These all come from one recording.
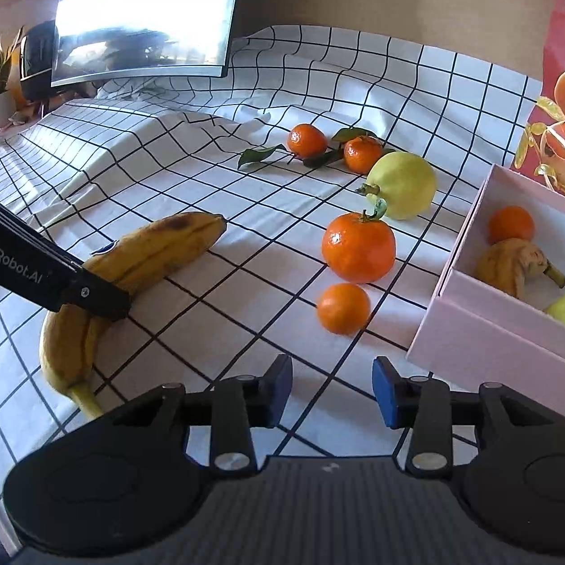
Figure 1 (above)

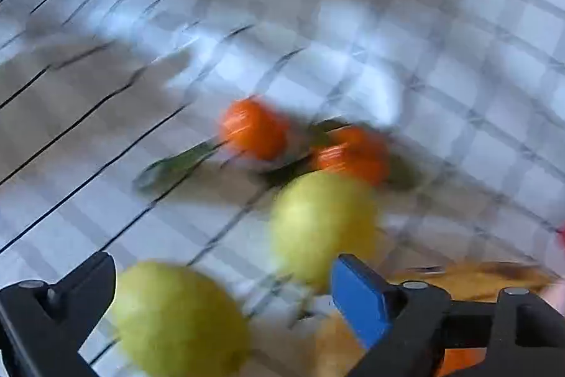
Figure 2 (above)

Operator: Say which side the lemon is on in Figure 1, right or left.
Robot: right
